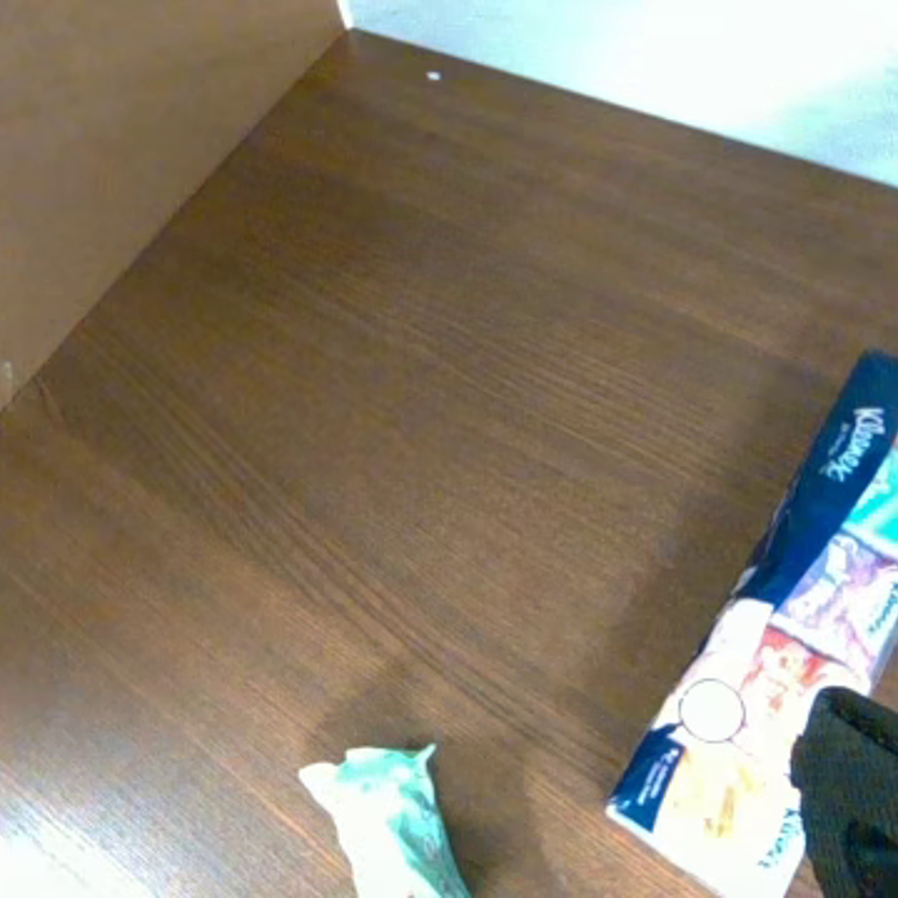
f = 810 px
[request] If a robot misplaced the mint green packet at pixel column 372, row 789 onto the wrapper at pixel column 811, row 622's location, which direction in the image fixes it, right or left?
[reply] Left.
[request] Rotate the picture 270 degrees clockwise. Does the mint green packet at pixel column 372, row 789 end up below or above the wrapper?
[reply] Below.
